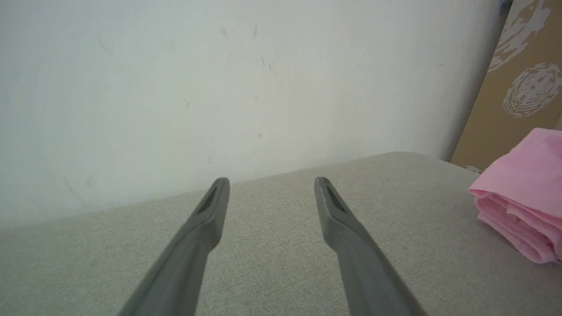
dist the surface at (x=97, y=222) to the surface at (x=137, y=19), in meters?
Straight line: 0.321 m.

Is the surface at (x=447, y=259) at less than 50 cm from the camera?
Yes.

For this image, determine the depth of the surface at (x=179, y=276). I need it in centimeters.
About 5.8 cm from the camera.

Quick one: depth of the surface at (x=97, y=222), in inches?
About 11.4 in from the camera.

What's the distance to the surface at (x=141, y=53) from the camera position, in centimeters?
37.0 cm or so.

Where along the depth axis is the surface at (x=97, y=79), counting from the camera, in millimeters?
357 mm from the camera.

